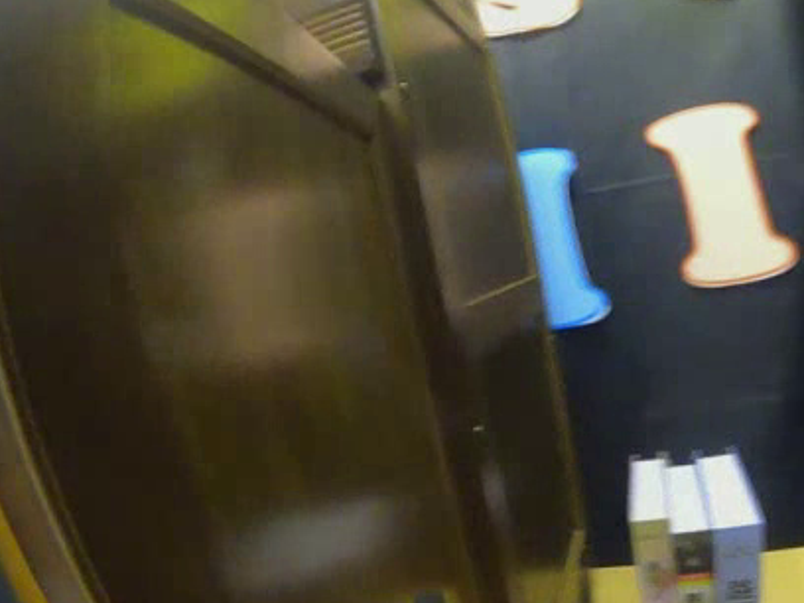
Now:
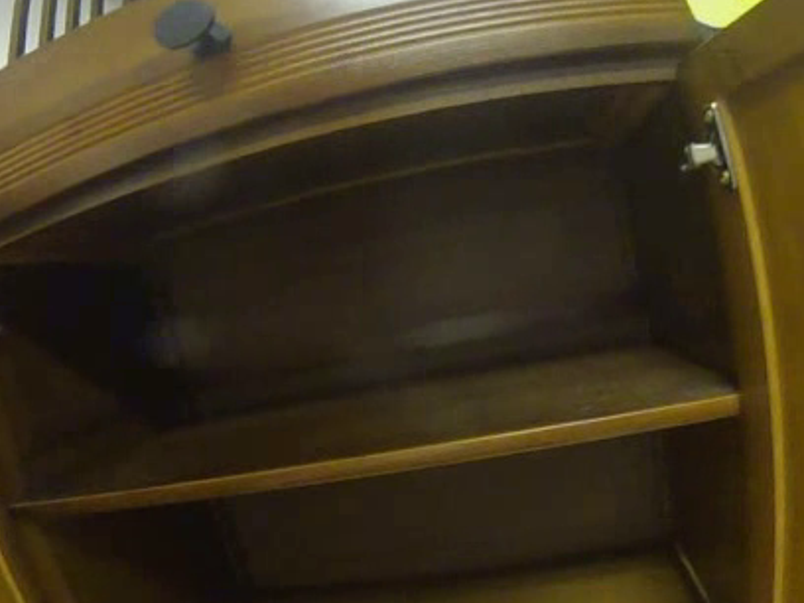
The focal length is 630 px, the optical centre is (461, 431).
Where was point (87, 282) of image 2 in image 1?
hidden
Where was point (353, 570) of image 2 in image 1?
hidden
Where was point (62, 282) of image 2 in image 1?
hidden
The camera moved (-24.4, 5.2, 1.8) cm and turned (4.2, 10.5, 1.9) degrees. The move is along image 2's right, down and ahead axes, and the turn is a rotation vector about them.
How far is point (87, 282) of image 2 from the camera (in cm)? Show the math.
Match in image 1: hidden, so can't triangulate
Depth by eye ~ 54.6 cm
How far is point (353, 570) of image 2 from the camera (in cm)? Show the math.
Match in image 1: hidden, so can't triangulate
Depth by eye ~ 79.0 cm
